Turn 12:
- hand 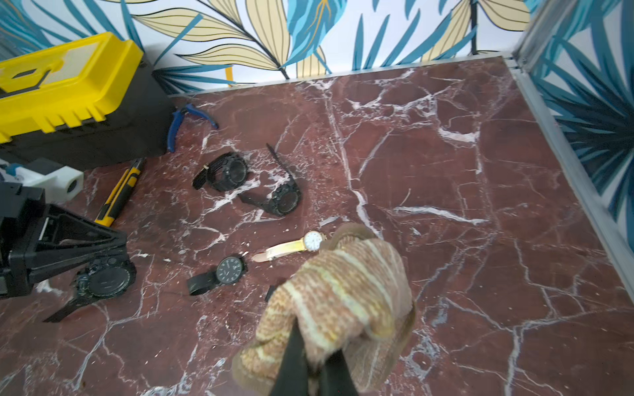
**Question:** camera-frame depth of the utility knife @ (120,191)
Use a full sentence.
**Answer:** Measured from the camera, the utility knife @ (120,191) is 45.6 cm away.

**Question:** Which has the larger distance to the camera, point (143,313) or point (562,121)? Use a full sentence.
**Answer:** Looking at point (143,313) and point (562,121), the one further back is point (562,121).

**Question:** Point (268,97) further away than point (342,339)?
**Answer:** yes

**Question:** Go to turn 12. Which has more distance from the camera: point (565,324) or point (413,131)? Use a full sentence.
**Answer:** Measured from the camera, the farther of point (413,131) and point (565,324) is point (413,131).

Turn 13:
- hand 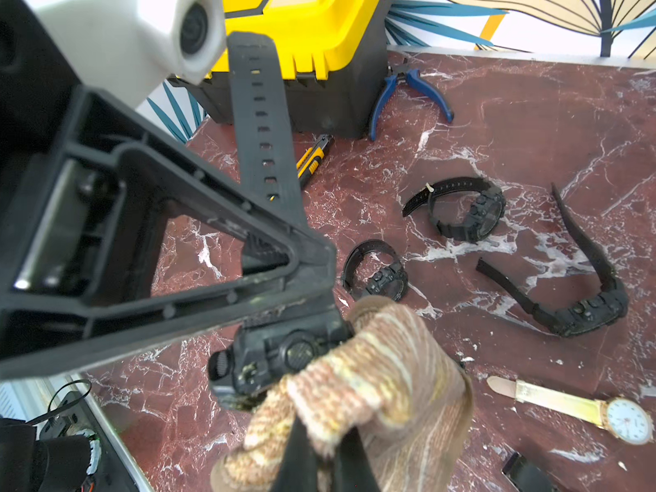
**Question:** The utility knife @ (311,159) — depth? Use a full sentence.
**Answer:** From the viewpoint of this photo, the utility knife @ (311,159) is 43.3 cm away.

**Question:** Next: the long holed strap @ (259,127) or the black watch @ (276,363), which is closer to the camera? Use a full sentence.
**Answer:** Between the long holed strap @ (259,127) and the black watch @ (276,363), the lens is nearest to the black watch.

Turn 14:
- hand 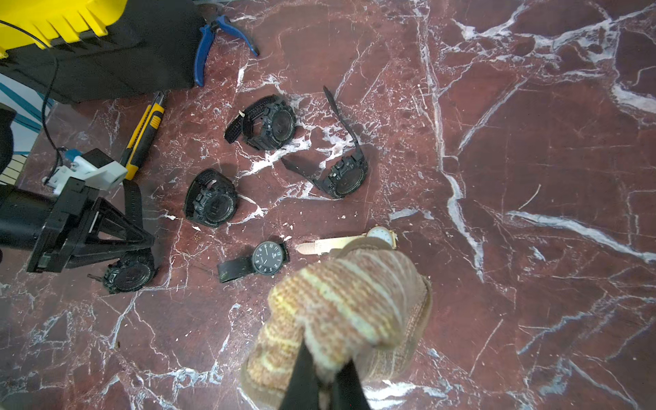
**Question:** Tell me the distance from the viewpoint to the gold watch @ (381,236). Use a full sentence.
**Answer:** The distance between the lens and the gold watch @ (381,236) is 26.2 cm.

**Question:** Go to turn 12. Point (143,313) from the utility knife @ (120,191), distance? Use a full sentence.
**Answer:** As the crow flies, point (143,313) to the utility knife @ (120,191) is 24.3 cm.

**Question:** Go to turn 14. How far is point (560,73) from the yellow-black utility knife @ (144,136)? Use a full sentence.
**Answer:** From point (560,73) to the yellow-black utility knife @ (144,136) it is 59.4 cm.

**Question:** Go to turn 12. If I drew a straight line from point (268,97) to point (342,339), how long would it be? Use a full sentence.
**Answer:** Point (268,97) and point (342,339) sit about 54.7 cm from each other.

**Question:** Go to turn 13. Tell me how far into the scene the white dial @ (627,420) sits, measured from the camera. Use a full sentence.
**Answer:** The camera's distance to the white dial @ (627,420) comes out to 23.1 cm.

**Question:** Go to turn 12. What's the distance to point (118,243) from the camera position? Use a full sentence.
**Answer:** Measured from the camera, point (118,243) is 27.5 cm away.

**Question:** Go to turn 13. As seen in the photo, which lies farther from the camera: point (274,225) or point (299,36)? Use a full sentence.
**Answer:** Of point (274,225) and point (299,36), the one farther from the camera is point (299,36).

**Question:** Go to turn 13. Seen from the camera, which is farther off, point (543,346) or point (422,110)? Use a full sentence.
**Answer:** Of point (543,346) and point (422,110), the one sitting further away is point (422,110).

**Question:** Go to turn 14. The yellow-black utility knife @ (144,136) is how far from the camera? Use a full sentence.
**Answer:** Relative to the camera, the yellow-black utility knife @ (144,136) sits at a depth of 38.8 cm.

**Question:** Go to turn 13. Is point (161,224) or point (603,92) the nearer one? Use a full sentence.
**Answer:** Of the two, point (161,224) and point (603,92), the one nearest the camera is point (161,224).

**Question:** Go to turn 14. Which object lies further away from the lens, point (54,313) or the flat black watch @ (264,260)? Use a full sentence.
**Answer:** Looking at point (54,313) and the flat black watch @ (264,260), the one further back is point (54,313).

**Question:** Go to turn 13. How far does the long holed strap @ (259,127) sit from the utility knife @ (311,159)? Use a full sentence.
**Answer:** A straight line from the utility knife @ (311,159) to the long holed strap @ (259,127) would be 33.8 cm long.

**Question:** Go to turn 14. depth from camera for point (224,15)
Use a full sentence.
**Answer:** Point (224,15) appears at a camera distance of 40.8 cm.

